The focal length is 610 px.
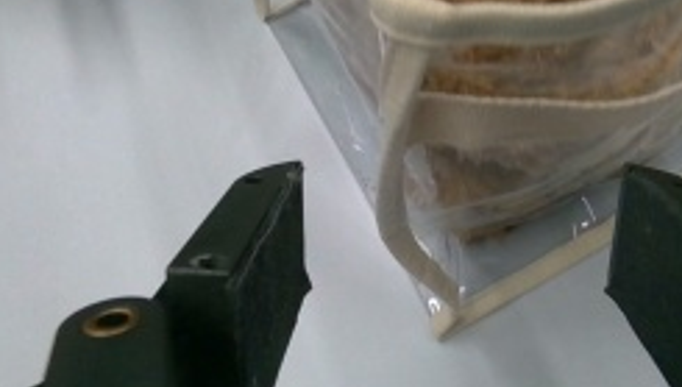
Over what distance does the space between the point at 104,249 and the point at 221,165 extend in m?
0.077

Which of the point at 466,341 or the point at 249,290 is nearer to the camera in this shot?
the point at 249,290

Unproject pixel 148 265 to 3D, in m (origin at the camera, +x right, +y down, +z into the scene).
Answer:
(-0.102, 0.038, 0.338)

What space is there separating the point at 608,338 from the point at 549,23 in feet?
0.649

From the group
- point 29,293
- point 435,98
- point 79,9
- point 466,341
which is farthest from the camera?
point 79,9

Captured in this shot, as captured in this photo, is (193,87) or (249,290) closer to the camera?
(249,290)

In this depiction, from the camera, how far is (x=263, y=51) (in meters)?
0.396

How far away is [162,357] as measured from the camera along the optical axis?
6.4cm

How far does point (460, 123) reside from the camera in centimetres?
15.8

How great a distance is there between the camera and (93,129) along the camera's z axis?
391 mm

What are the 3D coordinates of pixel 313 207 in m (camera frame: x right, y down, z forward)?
(-0.014, 0.007, 0.336)

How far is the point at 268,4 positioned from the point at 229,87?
69mm

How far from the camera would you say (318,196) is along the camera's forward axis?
33.8cm

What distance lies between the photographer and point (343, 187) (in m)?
0.337

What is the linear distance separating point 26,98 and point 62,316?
0.159 m

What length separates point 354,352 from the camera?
0.963 feet

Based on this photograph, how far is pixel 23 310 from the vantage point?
1.113ft

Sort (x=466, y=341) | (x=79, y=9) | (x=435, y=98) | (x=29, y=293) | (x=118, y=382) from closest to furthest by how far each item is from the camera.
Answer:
(x=118, y=382) → (x=435, y=98) → (x=466, y=341) → (x=29, y=293) → (x=79, y=9)

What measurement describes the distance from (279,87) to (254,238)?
0.308 meters

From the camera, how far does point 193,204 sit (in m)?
0.351

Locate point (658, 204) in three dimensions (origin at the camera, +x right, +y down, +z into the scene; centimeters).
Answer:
(4.6, 0.2, 8.4)

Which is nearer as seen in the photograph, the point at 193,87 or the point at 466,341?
the point at 466,341

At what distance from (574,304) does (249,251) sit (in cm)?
23.9
